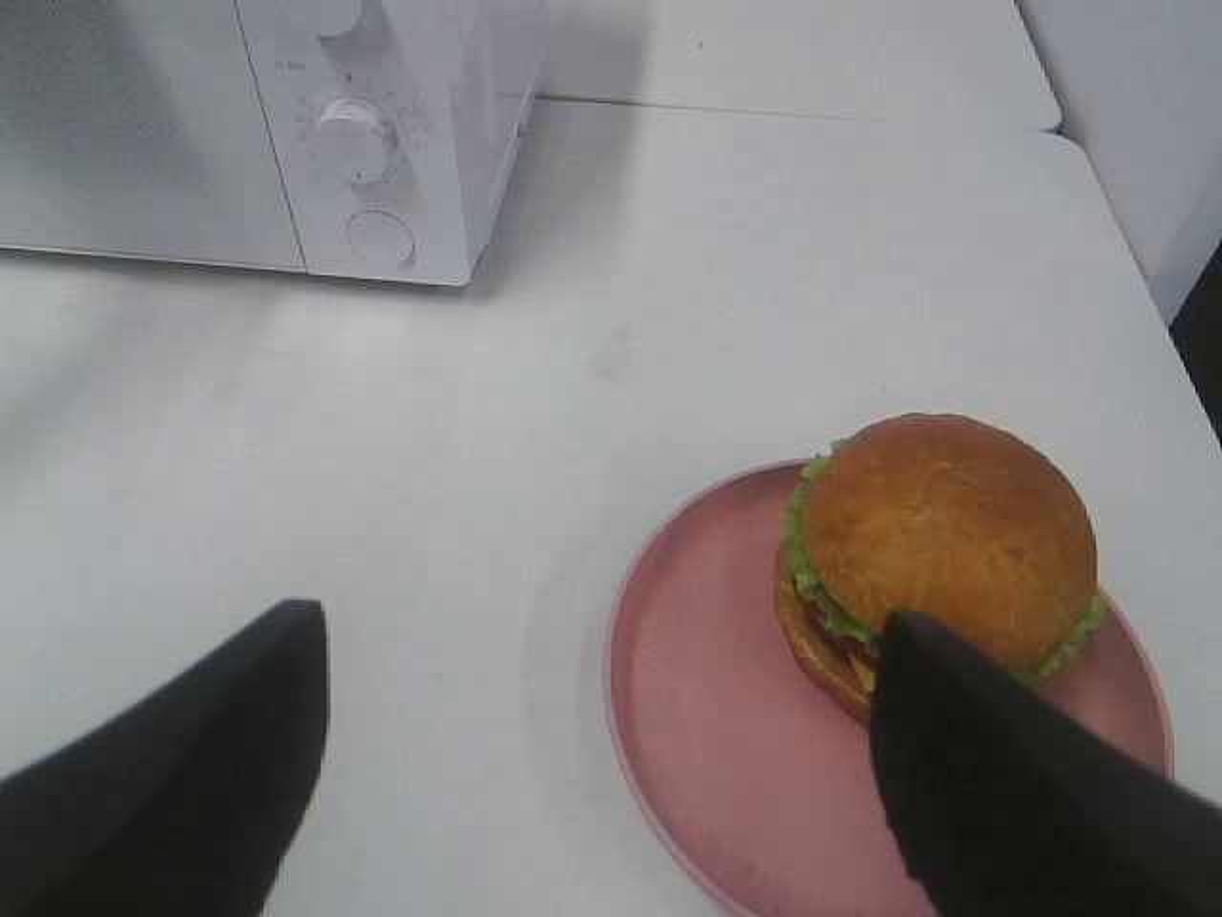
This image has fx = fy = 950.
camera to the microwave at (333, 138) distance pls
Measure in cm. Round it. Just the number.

45

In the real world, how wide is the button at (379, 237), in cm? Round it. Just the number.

4

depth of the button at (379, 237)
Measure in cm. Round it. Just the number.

52

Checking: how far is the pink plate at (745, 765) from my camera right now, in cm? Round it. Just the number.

36

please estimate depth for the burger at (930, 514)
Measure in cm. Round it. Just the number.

32

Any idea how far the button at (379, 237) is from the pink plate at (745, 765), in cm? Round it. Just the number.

33

